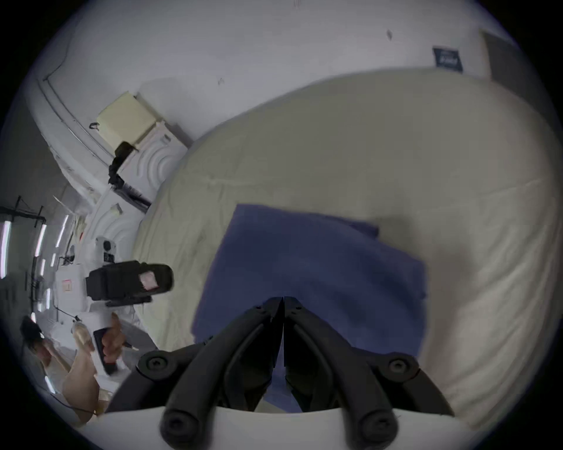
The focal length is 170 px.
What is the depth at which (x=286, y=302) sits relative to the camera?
0.10 m

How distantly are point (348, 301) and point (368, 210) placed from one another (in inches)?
3.79

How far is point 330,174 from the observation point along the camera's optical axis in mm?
216

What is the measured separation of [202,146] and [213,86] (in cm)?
46.6

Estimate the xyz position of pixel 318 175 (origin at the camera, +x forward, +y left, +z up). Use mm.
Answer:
(225, -52, 71)

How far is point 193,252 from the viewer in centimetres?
29.5

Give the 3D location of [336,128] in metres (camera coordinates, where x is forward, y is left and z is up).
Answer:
(0.263, -0.101, 0.178)

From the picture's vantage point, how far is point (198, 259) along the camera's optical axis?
27.4 cm

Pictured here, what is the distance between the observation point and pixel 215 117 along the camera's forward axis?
1.01m

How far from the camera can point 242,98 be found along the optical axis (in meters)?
0.85

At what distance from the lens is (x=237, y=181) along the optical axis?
1.089ft

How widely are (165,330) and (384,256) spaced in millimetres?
382

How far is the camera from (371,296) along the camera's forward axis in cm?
12.7

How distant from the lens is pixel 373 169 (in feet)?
0.60

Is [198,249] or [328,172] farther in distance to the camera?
[198,249]

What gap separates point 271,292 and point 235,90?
1.14m

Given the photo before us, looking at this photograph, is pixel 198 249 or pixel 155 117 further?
pixel 155 117

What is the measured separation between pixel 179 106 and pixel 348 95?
1293 millimetres

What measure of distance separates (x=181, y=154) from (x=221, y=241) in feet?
4.07

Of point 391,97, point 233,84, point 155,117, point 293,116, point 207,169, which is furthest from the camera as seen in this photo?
point 155,117

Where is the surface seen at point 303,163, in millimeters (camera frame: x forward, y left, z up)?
(255, -35, 100)

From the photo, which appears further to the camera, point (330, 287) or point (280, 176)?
point (280, 176)

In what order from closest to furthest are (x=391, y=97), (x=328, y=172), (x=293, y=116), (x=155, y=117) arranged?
1. (x=328, y=172)
2. (x=391, y=97)
3. (x=293, y=116)
4. (x=155, y=117)
